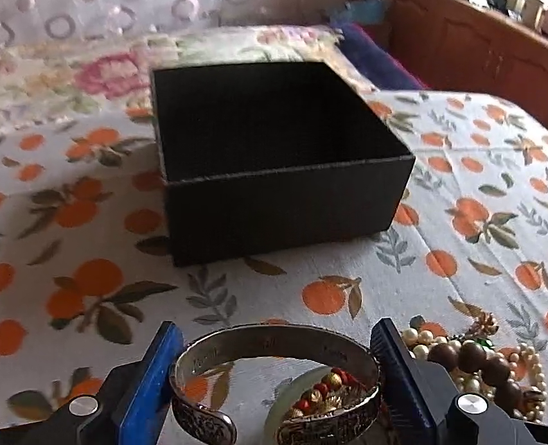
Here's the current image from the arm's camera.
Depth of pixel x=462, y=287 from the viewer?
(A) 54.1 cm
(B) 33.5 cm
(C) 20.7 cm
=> (C) 20.7 cm
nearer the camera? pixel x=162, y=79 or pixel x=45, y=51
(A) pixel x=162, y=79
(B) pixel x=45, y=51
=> (A) pixel x=162, y=79
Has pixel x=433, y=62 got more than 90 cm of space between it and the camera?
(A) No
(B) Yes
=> (B) Yes
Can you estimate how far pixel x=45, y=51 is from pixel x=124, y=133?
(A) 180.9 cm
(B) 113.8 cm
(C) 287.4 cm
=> (B) 113.8 cm
